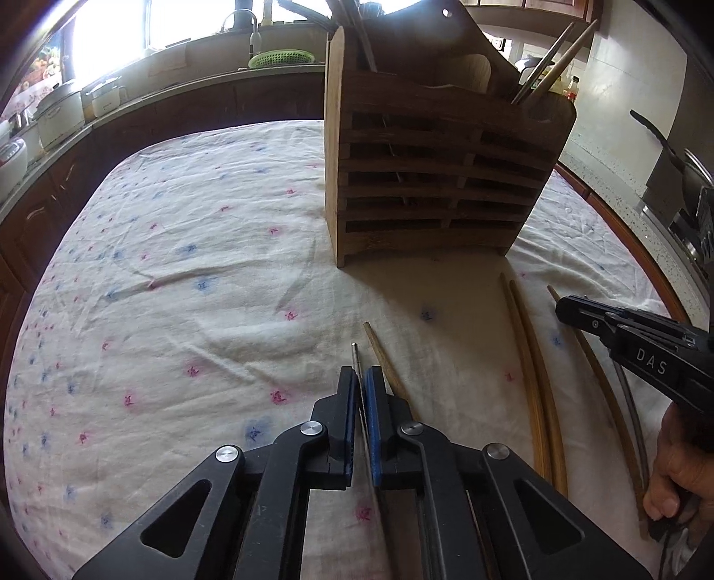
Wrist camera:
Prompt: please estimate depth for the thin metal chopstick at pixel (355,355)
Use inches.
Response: approx. 5.8 inches

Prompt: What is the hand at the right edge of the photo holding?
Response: A black gripper marked DAS

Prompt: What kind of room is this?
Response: A kitchen

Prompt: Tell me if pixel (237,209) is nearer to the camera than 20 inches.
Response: yes

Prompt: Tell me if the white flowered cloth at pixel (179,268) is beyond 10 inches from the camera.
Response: no

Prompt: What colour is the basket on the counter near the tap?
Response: Green

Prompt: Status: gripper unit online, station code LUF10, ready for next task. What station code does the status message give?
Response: The station code is LUF10.

